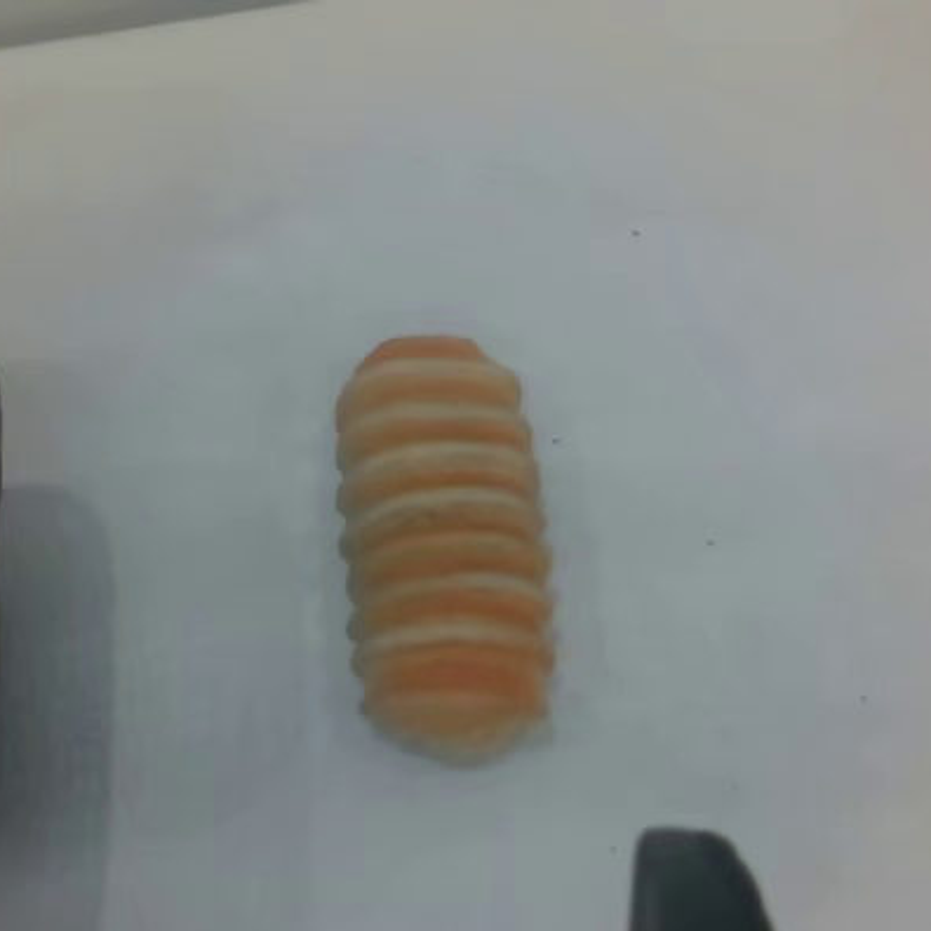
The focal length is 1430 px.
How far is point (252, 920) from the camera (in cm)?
41.6
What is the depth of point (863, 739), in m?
0.417
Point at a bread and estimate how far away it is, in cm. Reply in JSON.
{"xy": [443, 546], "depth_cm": 42.5}
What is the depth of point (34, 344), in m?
0.547
